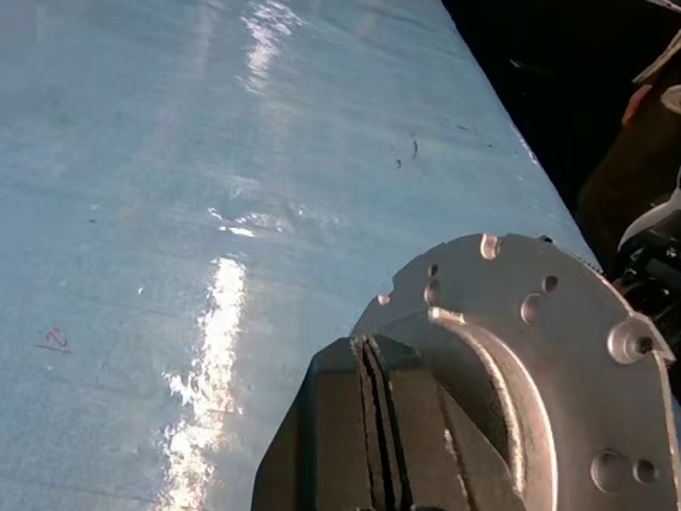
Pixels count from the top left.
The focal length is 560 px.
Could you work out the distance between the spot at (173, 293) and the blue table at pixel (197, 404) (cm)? roughly 5.6 cm
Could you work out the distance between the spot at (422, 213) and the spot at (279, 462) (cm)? roughly 29.9 cm
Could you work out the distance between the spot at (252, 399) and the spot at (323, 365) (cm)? roughly 13.9 cm
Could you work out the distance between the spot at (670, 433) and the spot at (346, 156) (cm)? roughly 31.5 cm
